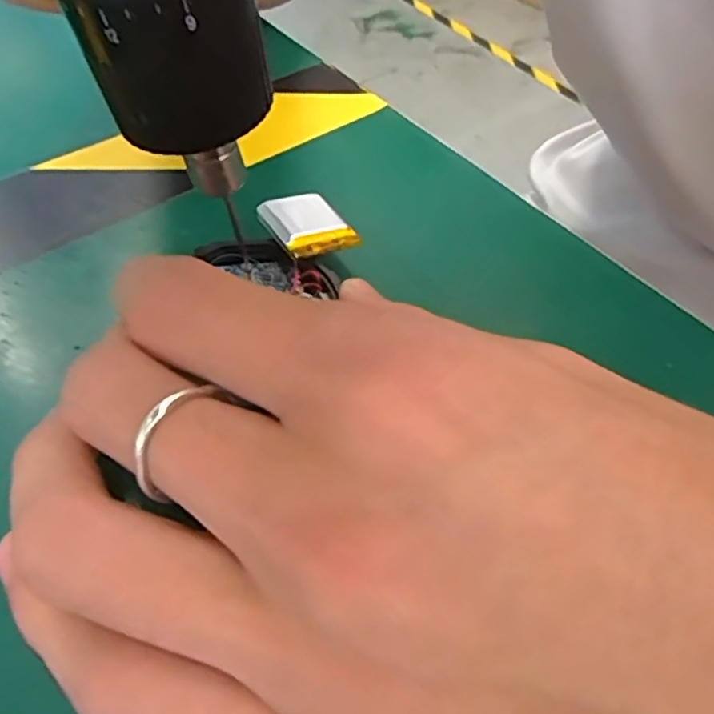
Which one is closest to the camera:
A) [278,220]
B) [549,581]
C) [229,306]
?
[549,581]

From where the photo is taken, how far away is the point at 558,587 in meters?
0.077

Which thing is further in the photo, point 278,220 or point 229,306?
point 278,220

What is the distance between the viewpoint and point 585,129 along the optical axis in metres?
0.481

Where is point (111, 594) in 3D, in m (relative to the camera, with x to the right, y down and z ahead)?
(-0.033, 0.032, 0.086)

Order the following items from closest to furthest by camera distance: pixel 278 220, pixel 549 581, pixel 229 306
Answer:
pixel 549 581 < pixel 229 306 < pixel 278 220

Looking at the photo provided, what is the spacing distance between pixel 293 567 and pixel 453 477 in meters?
0.022

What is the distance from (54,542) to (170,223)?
12.1 centimetres

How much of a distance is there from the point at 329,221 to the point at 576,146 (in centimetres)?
36.7

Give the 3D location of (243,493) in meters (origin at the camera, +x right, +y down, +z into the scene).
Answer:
(-0.015, 0.018, 0.086)

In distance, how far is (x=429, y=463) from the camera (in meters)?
0.079

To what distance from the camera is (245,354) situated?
0.091 m

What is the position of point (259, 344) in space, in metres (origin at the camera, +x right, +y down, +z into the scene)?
(-0.014, -0.002, 0.090)

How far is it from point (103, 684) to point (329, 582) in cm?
4.3

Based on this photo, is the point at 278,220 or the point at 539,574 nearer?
the point at 539,574

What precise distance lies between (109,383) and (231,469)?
27 millimetres

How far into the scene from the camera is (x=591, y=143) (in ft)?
1.526

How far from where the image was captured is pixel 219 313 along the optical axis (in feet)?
0.323

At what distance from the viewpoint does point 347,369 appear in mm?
81

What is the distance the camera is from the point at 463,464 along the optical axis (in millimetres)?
79

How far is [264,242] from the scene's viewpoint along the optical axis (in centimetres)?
17.4

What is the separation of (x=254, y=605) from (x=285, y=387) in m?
0.029

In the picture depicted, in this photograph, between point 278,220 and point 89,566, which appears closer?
point 89,566
